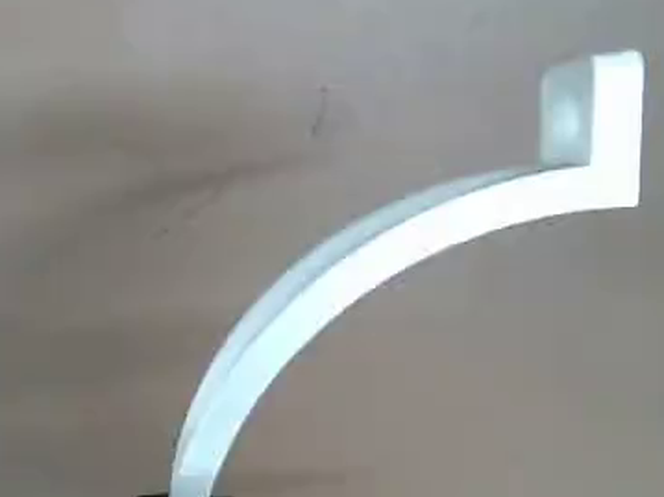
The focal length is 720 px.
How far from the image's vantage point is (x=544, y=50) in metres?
0.340

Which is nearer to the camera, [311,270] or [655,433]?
[311,270]

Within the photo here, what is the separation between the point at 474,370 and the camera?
1.242ft

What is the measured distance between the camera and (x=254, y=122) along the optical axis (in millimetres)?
330

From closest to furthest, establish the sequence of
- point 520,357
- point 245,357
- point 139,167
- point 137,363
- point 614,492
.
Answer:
point 245,357
point 139,167
point 137,363
point 520,357
point 614,492

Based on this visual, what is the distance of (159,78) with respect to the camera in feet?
1.048

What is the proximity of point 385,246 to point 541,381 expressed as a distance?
11.55 inches

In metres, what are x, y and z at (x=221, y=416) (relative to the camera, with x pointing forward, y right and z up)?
(0.120, -0.019, -0.029)

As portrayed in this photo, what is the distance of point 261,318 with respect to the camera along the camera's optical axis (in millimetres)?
125

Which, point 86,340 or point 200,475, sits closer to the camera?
point 200,475

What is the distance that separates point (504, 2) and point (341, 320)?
163 millimetres

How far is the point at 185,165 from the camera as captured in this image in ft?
1.086

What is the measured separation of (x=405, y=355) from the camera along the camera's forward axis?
371 millimetres

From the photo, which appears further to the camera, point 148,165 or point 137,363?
point 137,363

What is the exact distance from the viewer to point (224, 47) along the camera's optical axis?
32.0 cm

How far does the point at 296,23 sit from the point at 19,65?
126 mm

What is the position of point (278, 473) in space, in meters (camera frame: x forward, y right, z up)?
(0.380, -0.029, -0.121)

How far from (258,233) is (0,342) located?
0.464ft

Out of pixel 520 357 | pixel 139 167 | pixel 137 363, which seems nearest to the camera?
pixel 139 167

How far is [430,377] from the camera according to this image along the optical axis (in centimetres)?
37.6

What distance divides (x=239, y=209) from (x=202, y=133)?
0.040 metres

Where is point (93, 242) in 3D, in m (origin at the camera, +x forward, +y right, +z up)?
(0.334, -0.115, 0.003)

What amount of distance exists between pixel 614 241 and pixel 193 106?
0.214 m
